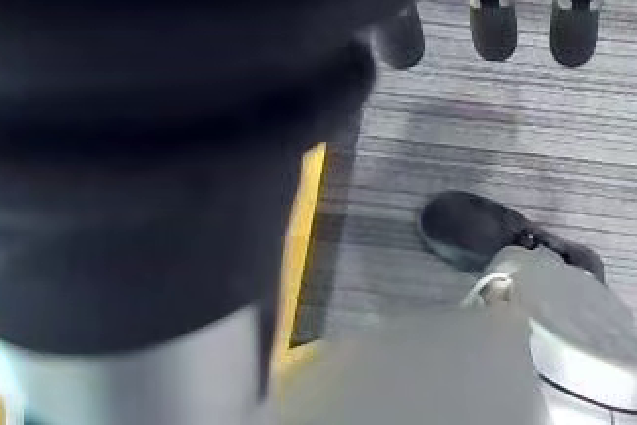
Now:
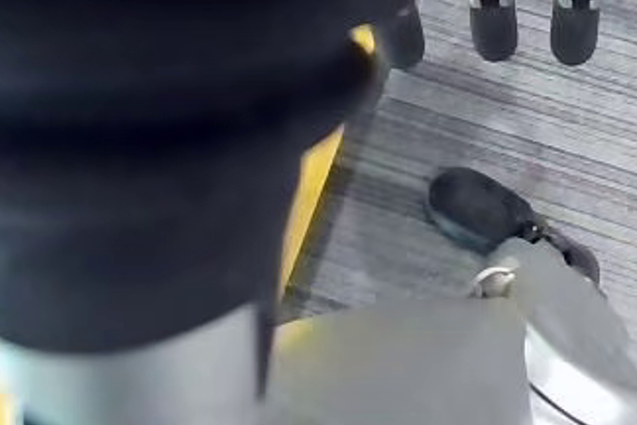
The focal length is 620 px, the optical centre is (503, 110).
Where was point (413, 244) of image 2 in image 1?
[418, 275]
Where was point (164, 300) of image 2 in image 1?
on the gripper
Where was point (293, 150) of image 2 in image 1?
on the gripper
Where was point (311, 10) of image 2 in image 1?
on the gripper
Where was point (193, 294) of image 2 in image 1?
on the gripper
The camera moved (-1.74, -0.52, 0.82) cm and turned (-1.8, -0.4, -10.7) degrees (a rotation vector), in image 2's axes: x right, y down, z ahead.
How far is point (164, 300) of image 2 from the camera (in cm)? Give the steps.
Same point in image 1: it moves with the camera, so can't triangulate
Estimated depth ≈ 6.3 cm
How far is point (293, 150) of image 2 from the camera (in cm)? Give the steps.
Same point in image 1: it moves with the camera, so can't triangulate
Estimated depth ≈ 6.9 cm
